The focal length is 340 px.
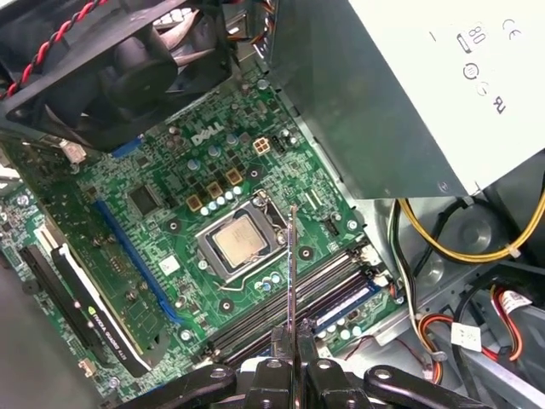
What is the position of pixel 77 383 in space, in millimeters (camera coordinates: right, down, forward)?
(-146, 132, 251)

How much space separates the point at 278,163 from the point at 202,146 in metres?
0.06

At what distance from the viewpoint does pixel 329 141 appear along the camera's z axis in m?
0.25

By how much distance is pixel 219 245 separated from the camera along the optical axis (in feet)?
0.85

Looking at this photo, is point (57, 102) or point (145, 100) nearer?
point (57, 102)

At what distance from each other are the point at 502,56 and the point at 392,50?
44mm

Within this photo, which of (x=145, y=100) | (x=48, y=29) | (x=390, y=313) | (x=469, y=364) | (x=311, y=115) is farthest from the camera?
(x=390, y=313)

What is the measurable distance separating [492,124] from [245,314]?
20.5cm

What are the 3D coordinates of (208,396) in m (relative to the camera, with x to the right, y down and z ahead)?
(-0.018, 0.053, 0.096)

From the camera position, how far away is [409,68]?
128mm

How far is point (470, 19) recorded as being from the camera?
0.13 metres

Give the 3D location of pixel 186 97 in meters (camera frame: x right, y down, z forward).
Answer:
(-0.053, -0.070, 0.212)

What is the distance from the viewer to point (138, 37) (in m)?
0.15

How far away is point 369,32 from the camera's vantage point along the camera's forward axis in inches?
5.02

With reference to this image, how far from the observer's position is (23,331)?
23.4 cm

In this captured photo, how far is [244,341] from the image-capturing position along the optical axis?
26.3 centimetres

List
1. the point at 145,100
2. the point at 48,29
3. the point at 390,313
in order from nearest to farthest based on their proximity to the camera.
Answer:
the point at 48,29, the point at 145,100, the point at 390,313

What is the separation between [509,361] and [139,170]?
0.919 ft

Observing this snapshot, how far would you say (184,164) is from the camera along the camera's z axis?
263mm

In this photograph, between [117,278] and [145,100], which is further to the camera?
[117,278]

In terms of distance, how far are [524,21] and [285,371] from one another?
0.16 metres

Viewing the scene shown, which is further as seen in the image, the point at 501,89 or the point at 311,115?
the point at 311,115

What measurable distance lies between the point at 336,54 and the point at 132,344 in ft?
0.62
